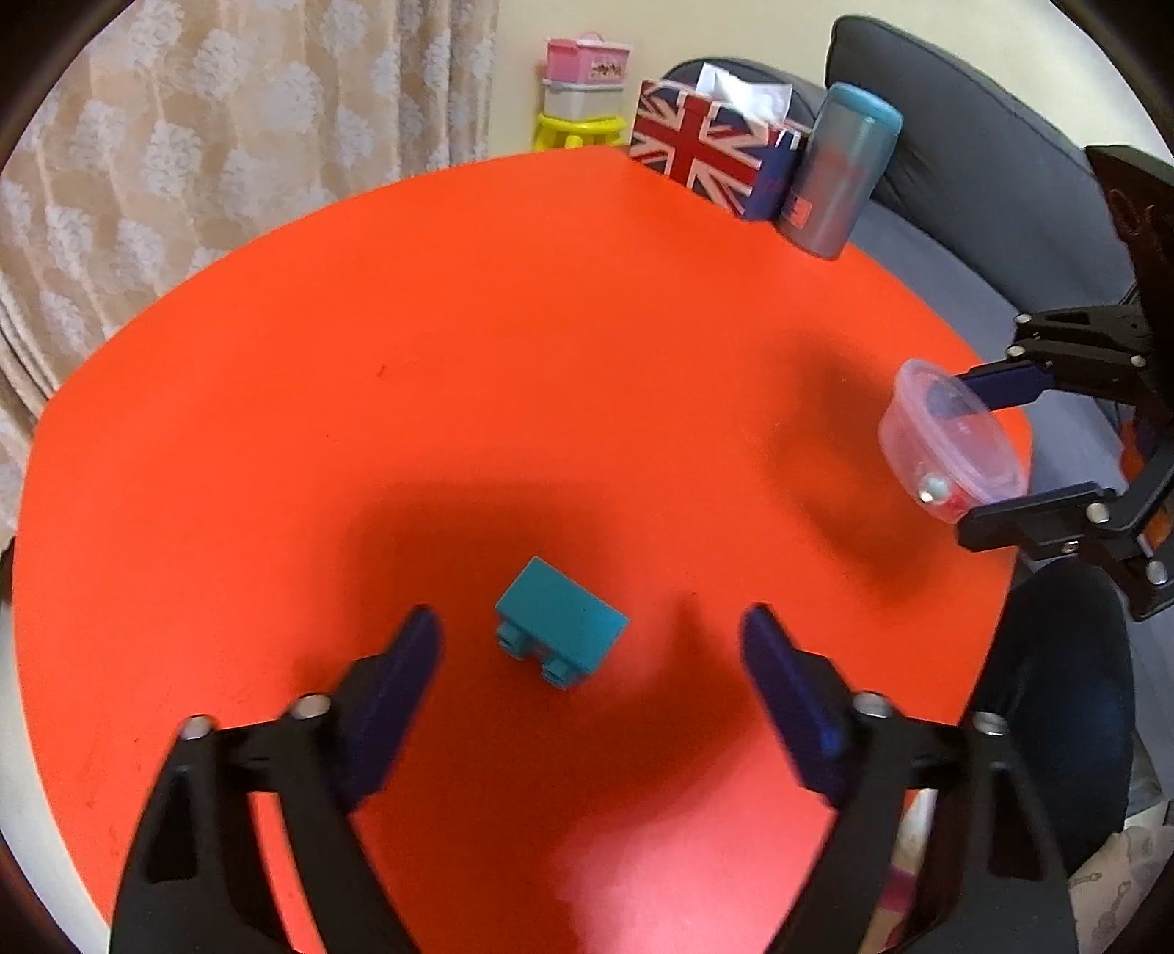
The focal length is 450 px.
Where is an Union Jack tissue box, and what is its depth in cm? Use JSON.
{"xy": [735, 160], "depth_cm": 28.6}
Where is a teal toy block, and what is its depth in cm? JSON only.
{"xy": [552, 621], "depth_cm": 11.4}
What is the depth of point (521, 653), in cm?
12.9
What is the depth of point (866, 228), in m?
0.511
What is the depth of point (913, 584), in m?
0.168
